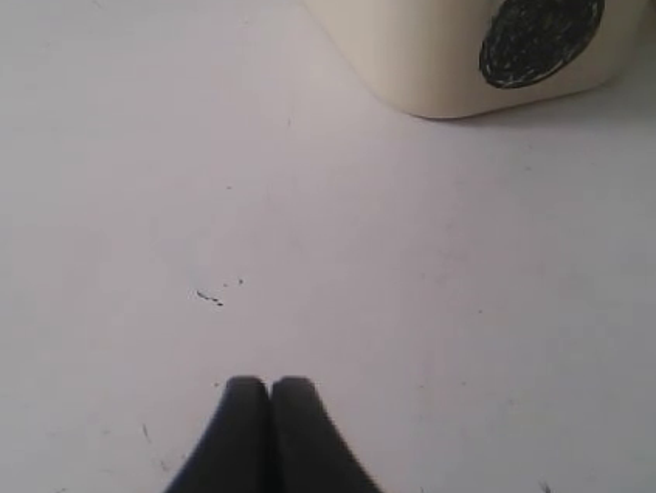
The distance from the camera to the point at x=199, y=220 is 37 cm.
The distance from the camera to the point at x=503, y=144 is 42 cm.
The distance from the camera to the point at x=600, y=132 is 43 cm.
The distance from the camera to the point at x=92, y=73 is 48 cm.
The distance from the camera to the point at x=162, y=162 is 41 cm.
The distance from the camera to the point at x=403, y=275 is 34 cm.
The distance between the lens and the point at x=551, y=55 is 42 cm.
